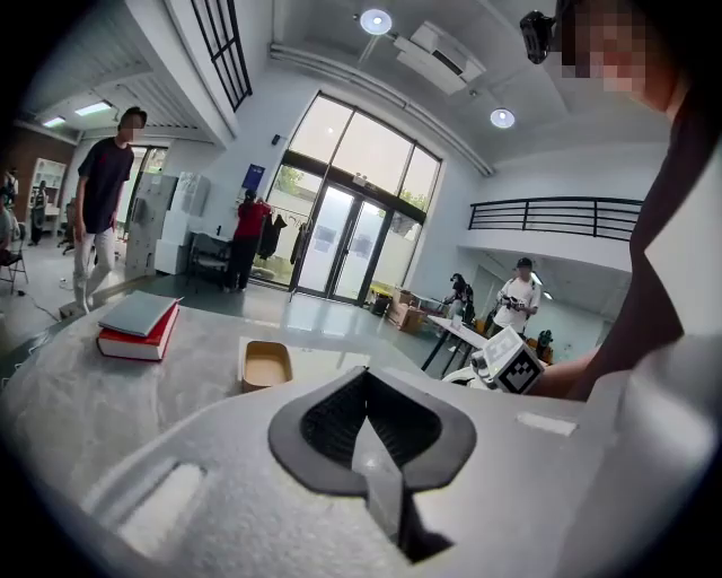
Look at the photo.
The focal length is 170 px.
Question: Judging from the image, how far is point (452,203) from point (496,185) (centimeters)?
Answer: 147.6

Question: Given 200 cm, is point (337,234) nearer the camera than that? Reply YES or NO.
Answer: NO.

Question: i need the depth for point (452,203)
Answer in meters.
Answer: 3.870

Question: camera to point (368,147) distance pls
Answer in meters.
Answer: 3.177

